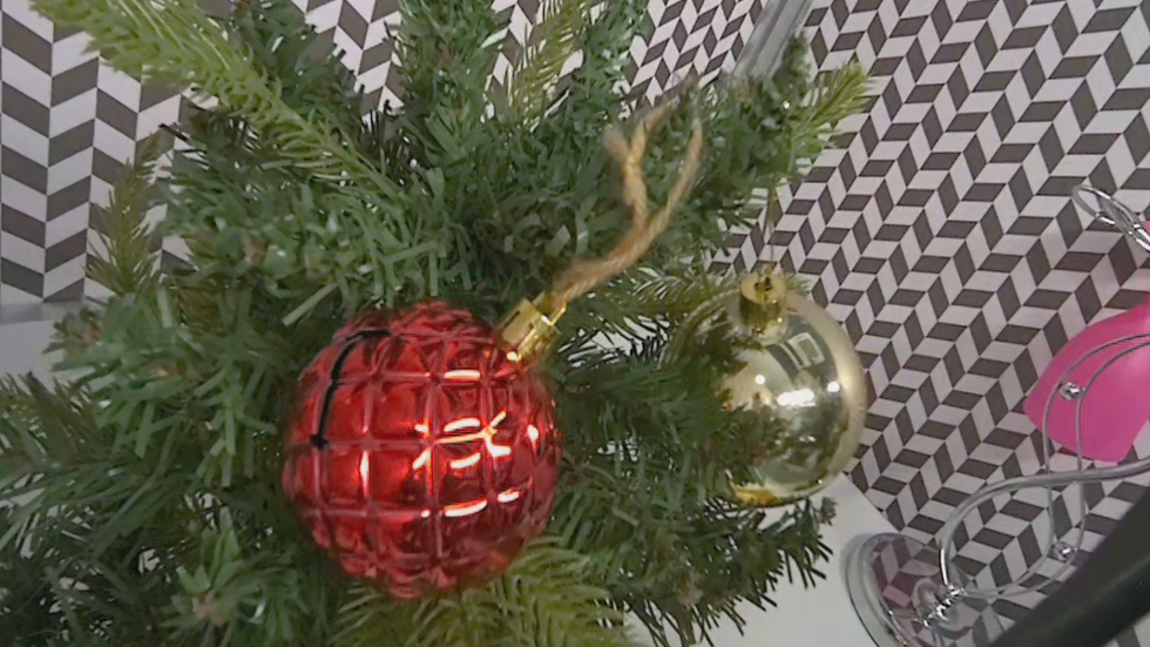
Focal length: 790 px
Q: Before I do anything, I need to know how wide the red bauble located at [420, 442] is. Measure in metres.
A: approx. 0.052 metres
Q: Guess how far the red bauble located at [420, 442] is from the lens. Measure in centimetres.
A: approx. 14.2 centimetres
